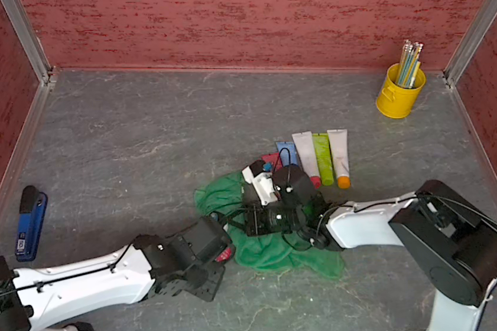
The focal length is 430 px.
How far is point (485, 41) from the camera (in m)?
1.12
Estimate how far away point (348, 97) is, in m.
1.18
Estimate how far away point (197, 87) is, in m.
1.20
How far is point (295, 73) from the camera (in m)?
1.24
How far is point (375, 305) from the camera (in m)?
0.84
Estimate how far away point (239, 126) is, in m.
1.12
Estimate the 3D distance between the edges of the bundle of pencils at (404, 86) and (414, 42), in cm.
11.2
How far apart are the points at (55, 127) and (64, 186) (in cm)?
18.3
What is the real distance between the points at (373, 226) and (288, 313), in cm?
33.0
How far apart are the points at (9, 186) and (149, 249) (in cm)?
60.4
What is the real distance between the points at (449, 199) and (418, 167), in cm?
53.3
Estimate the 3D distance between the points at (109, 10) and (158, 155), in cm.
39.5
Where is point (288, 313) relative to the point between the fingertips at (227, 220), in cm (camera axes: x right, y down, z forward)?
11.7, 15.6, -8.8
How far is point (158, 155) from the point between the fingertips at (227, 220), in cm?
25.5
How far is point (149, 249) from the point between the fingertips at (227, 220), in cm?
32.8
